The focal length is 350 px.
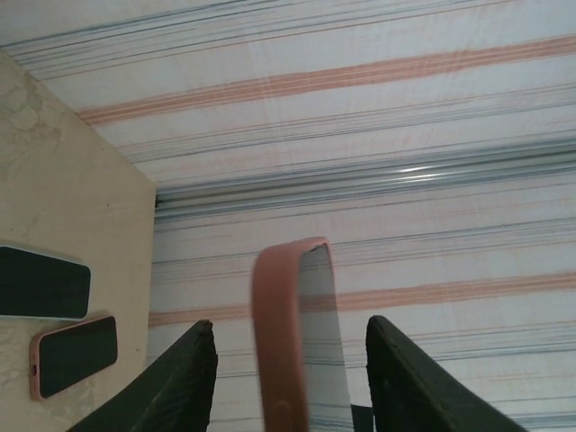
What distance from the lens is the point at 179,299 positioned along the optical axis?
0.732m

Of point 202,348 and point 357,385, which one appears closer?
point 202,348

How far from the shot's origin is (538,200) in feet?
2.340

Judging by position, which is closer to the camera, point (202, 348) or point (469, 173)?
point (202, 348)

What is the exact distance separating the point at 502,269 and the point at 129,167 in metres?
0.740

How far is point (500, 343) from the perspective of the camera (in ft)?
2.087

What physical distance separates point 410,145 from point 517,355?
1.410 feet

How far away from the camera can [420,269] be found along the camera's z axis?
69.6 cm

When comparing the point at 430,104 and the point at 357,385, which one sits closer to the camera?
the point at 430,104

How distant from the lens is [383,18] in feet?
1.336

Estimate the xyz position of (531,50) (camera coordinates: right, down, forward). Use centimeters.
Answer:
(33.5, -22.1, 47.1)

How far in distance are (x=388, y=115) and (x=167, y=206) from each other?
50.4 cm

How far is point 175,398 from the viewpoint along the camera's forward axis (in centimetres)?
7.0

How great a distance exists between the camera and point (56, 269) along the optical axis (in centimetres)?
43.1

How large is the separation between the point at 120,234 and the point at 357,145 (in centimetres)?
45.6

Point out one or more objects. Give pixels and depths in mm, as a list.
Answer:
- pink-cased phone (76,355): 447 mm
- dark phone (44,283): 410 mm

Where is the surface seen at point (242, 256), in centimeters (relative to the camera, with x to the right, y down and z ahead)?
(-8.9, 9.2, 74.8)

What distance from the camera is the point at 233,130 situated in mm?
592
